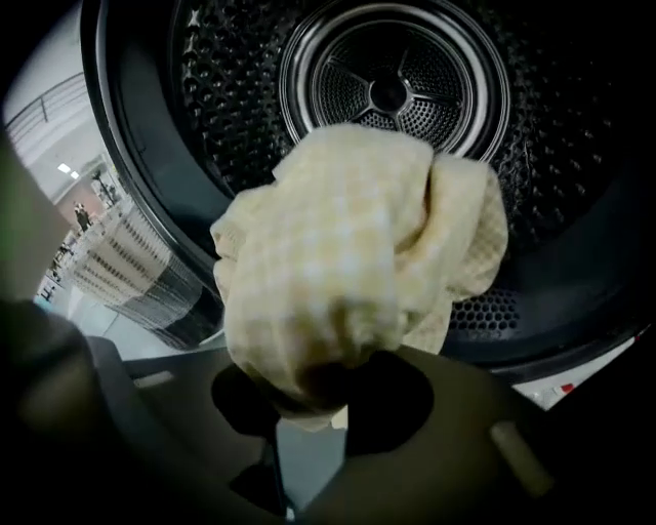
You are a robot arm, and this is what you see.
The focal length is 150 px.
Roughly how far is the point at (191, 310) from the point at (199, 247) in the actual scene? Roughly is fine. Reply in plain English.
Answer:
The distance from the point at (191, 310) to the point at (199, 247) is 29 cm.
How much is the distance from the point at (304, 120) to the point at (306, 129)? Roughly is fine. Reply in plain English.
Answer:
Between the point at (304, 120) and the point at (306, 129), the distance is 3 cm.
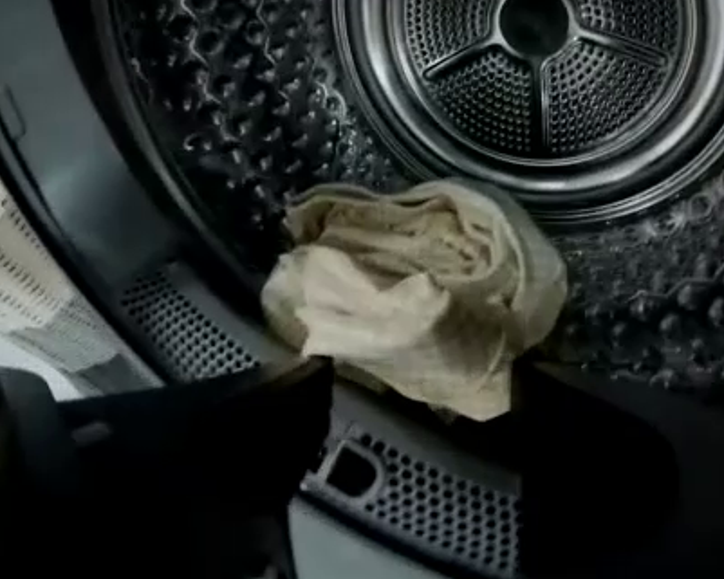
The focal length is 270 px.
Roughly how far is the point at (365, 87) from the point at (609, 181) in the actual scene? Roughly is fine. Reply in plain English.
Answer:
The distance from the point at (365, 87) to the point at (609, 181) is 37 cm.
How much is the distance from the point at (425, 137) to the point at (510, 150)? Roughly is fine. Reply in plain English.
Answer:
Between the point at (425, 137) and the point at (510, 150), the distance is 13 cm.
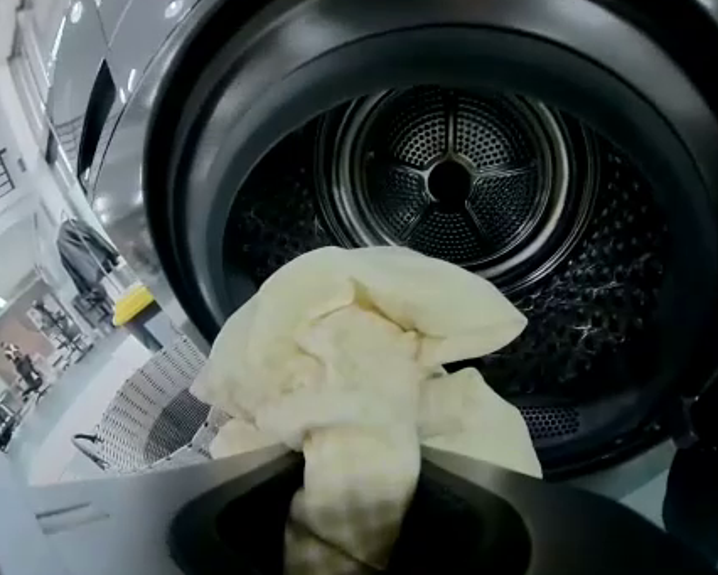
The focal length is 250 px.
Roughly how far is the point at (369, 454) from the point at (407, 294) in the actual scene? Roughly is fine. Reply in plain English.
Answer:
The distance from the point at (369, 454) to the point at (407, 294) is 6 cm.
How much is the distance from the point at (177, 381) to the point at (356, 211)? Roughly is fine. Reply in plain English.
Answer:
Between the point at (177, 381) and the point at (356, 211), the distance is 68 cm.
